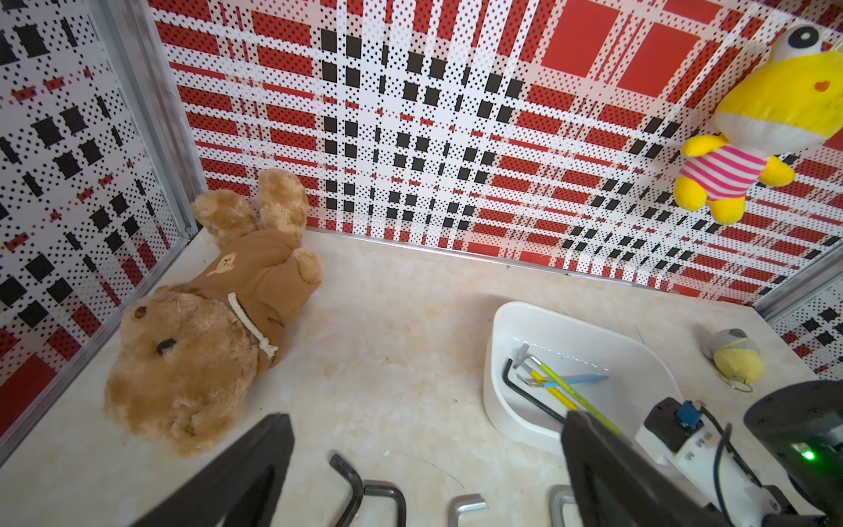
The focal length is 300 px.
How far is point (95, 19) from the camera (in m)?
0.319
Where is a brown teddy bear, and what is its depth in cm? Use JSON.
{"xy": [205, 329], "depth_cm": 26.7}
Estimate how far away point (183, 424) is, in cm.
24.2
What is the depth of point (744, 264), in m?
0.635
